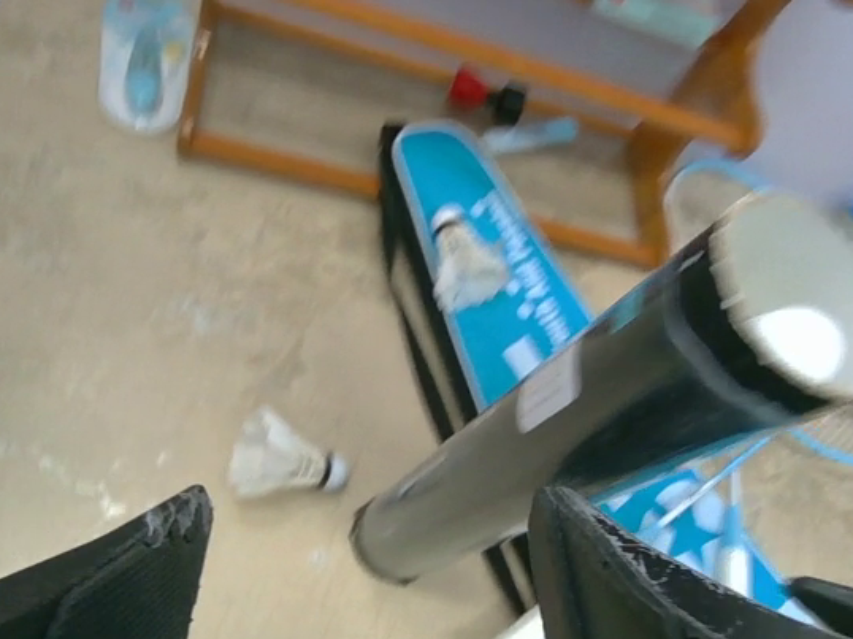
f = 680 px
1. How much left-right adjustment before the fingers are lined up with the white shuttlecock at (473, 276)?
right: 0.05 metres
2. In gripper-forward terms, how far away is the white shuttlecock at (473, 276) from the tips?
0.37 metres
